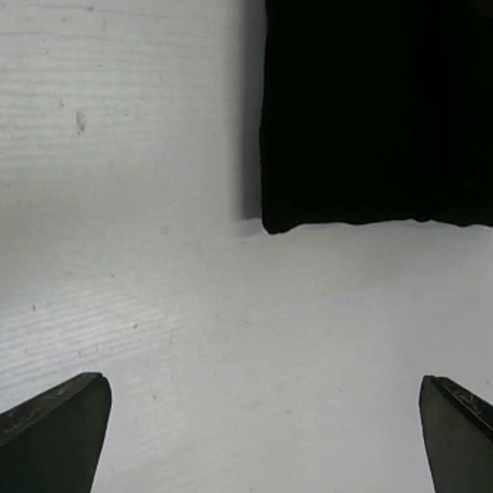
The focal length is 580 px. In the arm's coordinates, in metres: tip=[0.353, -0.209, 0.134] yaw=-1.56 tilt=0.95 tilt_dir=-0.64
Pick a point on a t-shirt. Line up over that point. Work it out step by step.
T-shirt: at (413, 106)
Where the gripper would land: (93, 326)
Gap right in the image ~ 0.147 m
Gap up in the image ~ 0.096 m
Image right, in the arm's axes = (cos(yaw), sin(yaw)) = (cos(-1.56), sin(-1.56)) = (0.011, -1.000)
Image up, in the arm's axes = (-sin(yaw), cos(yaw)) = (1.000, 0.011)
Move = gap right * image right + gap up * image up = 0.147 * (0.011, -1.000) + 0.096 * (1.000, 0.011) = (0.098, -0.146) m
Goal = tip + move = (0.353, -0.209) + (0.098, -0.146) = (0.451, -0.355) m
Length of the move = sqrt(0.098**2 + (-0.146)**2) = 0.176 m
Already lined up (within 0.02 m)? 0.176 >= 0.02, so no
